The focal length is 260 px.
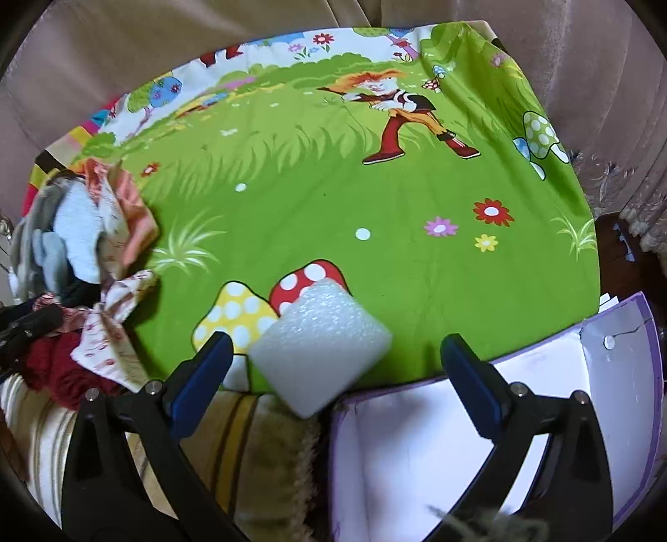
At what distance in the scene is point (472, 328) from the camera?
0.135m

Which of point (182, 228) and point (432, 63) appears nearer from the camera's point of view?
point (182, 228)

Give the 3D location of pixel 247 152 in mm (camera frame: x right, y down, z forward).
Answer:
(-94, -112, 243)

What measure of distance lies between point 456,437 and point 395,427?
36 mm

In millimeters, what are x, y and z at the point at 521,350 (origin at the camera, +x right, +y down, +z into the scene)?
(112, 55, 119)

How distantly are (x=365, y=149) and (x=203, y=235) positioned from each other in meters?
0.163

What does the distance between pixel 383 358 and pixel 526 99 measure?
0.291 m

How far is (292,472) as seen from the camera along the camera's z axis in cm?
9.6

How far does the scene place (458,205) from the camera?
181mm

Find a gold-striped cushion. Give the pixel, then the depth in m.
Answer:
(233, 437), 0.098 m

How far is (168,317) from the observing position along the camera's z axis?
0.518 feet

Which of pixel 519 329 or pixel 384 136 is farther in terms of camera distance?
pixel 384 136

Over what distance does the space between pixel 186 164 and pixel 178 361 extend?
22.8 cm

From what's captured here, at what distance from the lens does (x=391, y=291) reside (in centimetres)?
15.3

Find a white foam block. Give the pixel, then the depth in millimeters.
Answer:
[321, 345], 112 millimeters

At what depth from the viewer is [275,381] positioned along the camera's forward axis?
4.35 inches

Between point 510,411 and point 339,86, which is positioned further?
point 339,86

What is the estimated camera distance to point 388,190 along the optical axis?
7.63 inches

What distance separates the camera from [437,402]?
0.114 meters
